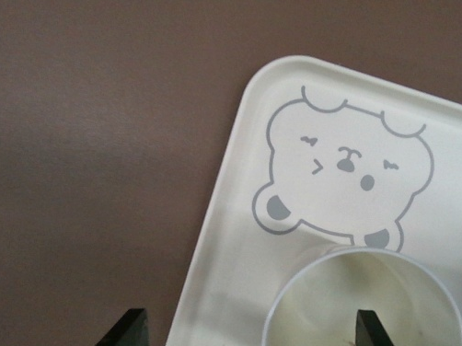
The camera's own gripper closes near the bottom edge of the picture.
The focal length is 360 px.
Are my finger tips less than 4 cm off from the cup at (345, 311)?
Nope.
